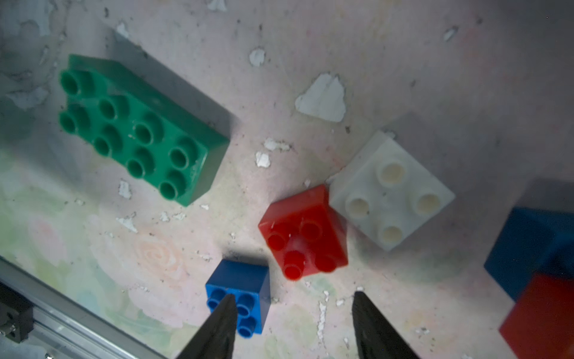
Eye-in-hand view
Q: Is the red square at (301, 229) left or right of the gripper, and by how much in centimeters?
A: For the red square at (301, 229): 0.5cm to the right.
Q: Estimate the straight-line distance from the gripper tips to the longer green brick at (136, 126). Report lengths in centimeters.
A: Estimated at 9.6cm.
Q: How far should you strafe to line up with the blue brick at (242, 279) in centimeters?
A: From here, 2.7cm to the left.
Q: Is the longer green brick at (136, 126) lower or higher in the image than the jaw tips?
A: In the image, the longer green brick at (136, 126) appears higher than the jaw tips.
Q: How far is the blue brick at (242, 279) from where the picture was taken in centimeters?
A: The depth is 11.6cm.
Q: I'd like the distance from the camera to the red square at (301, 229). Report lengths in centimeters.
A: Close to 8.3cm.
